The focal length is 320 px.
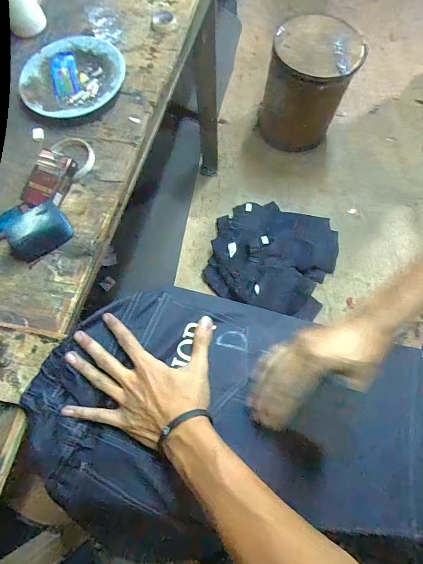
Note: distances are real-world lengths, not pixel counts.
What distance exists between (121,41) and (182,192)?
0.824m

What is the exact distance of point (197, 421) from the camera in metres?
0.322

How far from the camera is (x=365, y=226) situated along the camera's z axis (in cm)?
140.8

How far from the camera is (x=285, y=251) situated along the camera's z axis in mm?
1301

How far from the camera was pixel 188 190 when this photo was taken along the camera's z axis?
1.490 meters

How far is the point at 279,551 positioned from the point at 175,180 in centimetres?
141.2

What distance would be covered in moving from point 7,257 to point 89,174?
7.51 inches

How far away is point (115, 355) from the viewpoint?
1.264 ft

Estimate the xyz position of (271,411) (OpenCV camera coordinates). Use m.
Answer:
(0.063, 0.137, 0.334)

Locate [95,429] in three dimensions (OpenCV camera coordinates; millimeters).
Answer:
(-135, 171, 369)

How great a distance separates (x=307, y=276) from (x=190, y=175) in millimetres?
704

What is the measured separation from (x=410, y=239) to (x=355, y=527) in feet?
4.500

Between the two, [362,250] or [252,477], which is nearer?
[252,477]

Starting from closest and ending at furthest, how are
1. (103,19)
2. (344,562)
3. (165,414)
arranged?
(344,562) → (165,414) → (103,19)

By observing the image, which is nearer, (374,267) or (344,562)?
(344,562)

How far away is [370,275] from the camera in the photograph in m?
1.351

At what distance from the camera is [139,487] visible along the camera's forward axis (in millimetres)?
354

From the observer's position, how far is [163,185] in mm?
1435

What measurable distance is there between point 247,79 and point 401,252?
126.5 centimetres

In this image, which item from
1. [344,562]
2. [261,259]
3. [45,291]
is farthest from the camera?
[261,259]

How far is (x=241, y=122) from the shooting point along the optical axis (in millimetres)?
1672

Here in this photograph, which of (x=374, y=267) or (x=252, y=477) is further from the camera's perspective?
(x=374, y=267)

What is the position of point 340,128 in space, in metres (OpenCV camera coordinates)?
(0.637, -0.756, 1.560)
